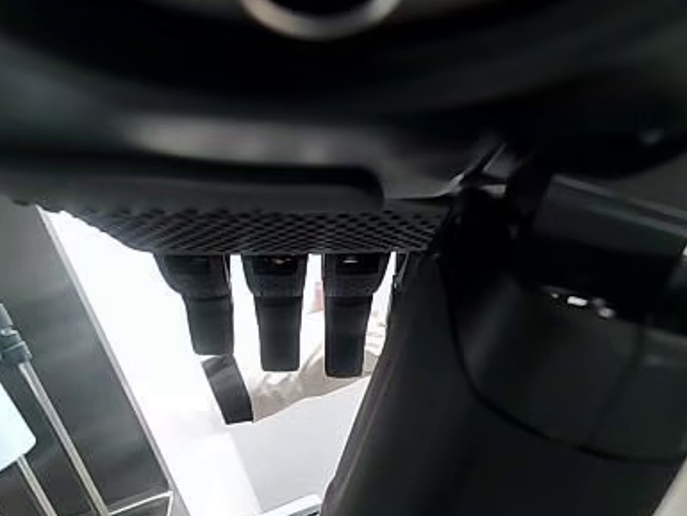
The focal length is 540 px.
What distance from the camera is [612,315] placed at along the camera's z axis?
58mm

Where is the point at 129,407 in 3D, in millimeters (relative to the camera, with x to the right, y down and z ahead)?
(-193, 134, 465)

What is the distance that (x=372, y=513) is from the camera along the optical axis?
0.070 meters

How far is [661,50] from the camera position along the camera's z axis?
0.053 m

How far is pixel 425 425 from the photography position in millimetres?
64

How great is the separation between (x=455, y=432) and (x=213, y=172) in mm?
41

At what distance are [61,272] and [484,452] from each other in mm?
461

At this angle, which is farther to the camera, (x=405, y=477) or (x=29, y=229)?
(x=29, y=229)

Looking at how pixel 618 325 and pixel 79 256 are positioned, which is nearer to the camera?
pixel 618 325

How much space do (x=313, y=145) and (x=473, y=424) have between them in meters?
0.036

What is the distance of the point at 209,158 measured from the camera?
6.1cm

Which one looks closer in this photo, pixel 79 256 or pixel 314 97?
pixel 314 97

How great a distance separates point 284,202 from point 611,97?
3.6cm

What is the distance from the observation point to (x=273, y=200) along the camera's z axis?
0.069 metres

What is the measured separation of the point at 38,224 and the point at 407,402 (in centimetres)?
45.7

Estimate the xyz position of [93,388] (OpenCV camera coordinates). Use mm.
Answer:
(-218, 113, 451)

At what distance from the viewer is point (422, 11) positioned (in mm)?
52

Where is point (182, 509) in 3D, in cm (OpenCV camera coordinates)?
(-15.0, 23.4, 46.9)

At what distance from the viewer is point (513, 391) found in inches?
2.33

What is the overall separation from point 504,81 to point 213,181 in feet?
0.107

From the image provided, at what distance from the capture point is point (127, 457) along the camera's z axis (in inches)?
18.12
